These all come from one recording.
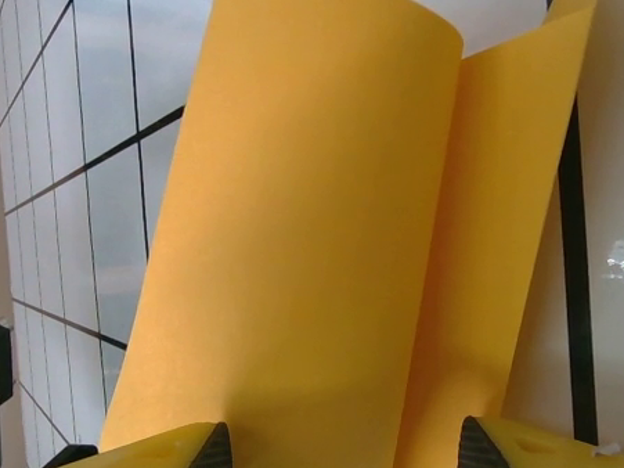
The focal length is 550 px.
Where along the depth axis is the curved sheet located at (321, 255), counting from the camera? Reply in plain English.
From the lens, the curved sheet located at (321, 255) is about 3.5 inches away.
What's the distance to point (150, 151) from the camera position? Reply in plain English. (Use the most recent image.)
Point (150, 151) has a depth from the camera of 9.2 inches.
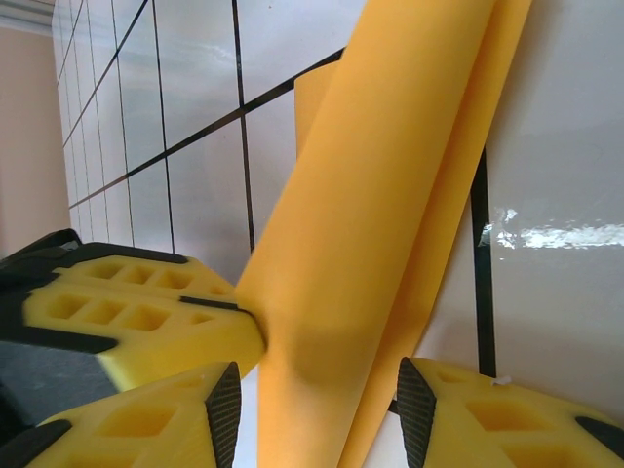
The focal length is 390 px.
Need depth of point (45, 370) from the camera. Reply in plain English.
Along the camera's viewing axis, point (45, 370) is 3.6 inches out.
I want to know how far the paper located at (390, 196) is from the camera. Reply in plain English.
The paper located at (390, 196) has a depth from the camera of 3.1 inches.
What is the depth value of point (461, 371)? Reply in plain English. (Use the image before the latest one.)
Point (461, 371) is at a depth of 3.7 inches.
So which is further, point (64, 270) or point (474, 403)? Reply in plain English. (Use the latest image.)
Between point (64, 270) and point (474, 403), the more distant from the lens is point (64, 270).
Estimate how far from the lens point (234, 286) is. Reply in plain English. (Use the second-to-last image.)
Point (234, 286) appears at a camera distance of 3.7 inches.
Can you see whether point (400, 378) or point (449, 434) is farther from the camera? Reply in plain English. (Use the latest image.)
Comparing point (400, 378) with point (449, 434), the object at greater depth is point (400, 378).
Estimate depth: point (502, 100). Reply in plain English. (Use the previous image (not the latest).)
In camera coordinates, point (502, 100) has a depth of 3.4 inches.
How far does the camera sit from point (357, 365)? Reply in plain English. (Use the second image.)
Along the camera's viewing axis, point (357, 365) is 3.6 inches out.
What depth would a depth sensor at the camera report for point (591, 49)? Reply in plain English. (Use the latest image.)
The camera is separated from point (591, 49) by 2.6 inches.
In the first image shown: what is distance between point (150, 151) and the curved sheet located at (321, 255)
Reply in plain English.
The distance from point (150, 151) to the curved sheet located at (321, 255) is 6.5 inches.
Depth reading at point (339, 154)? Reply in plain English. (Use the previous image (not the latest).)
The photo places point (339, 154) at a depth of 3.4 inches.
